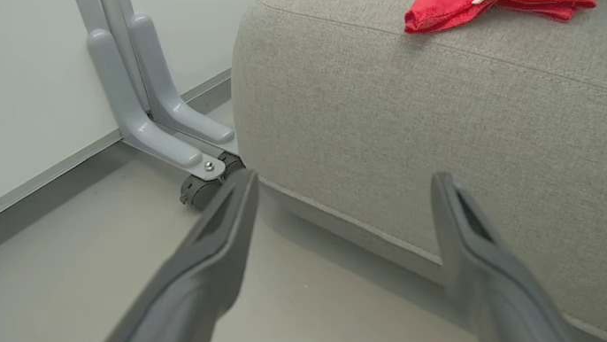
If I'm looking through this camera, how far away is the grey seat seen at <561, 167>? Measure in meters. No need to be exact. 0.31
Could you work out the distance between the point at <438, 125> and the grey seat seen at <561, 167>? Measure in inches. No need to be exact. 4
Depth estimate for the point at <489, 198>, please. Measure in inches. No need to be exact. 14
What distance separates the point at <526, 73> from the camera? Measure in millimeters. 318
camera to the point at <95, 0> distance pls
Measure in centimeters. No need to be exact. 61
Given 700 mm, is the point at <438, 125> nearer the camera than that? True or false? true
